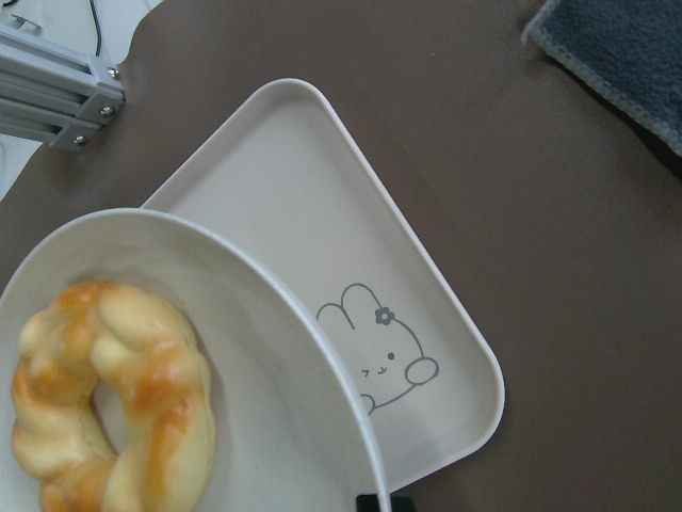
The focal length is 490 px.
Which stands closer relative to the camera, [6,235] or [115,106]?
[115,106]

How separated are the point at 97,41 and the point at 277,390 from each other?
0.51 m

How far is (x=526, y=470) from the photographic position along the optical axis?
0.749ft

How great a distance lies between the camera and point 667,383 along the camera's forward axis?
0.20 meters

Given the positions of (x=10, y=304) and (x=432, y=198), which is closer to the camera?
(x=10, y=304)

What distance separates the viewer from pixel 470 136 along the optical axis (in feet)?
0.80

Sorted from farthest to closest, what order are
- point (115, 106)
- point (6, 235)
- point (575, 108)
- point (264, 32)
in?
point (6, 235), point (115, 106), point (264, 32), point (575, 108)

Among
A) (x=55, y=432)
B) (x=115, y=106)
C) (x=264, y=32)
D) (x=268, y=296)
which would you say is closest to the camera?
(x=268, y=296)

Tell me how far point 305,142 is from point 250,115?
40 mm

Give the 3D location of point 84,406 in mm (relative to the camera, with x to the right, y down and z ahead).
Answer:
(-107, 63, 205)

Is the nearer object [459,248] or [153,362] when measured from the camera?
[153,362]

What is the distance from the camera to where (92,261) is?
0.20 m

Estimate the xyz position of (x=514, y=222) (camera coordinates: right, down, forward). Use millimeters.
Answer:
(81, -15, 232)

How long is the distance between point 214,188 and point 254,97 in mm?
62

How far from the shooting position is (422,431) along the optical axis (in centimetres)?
24.8

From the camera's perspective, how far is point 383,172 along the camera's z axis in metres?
0.26

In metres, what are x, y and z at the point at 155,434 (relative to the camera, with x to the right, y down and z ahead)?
(-0.066, 0.063, 0.173)

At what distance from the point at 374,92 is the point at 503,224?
99 mm

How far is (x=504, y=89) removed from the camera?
235mm

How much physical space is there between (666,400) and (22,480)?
27.2 centimetres

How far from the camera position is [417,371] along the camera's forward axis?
250 mm

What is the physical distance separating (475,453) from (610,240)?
118 millimetres

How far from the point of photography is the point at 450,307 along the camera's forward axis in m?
0.24
